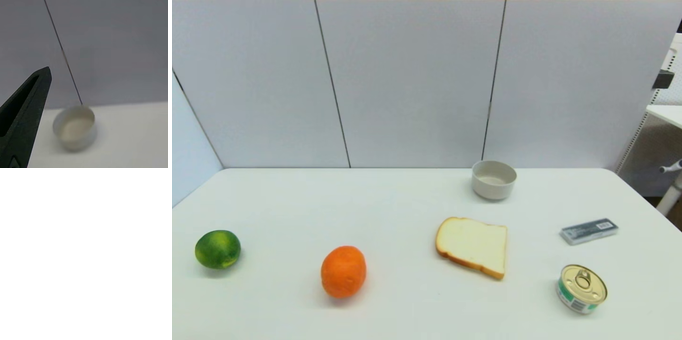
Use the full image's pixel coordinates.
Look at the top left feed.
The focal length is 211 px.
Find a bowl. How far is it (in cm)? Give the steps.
Position in the image: (75, 128)
Endpoints: (70, 106), (78, 150)
Size in the image = √((78 − 70)² + (150 − 106)²) = 45 px
True size ≈ 12.3 cm
Distance from the camera = focal length × true size / size in the image = 211 × 12.3 / 45 = 57.7 cm
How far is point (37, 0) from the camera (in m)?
0.43
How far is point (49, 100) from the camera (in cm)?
63.1
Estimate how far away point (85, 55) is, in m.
0.52
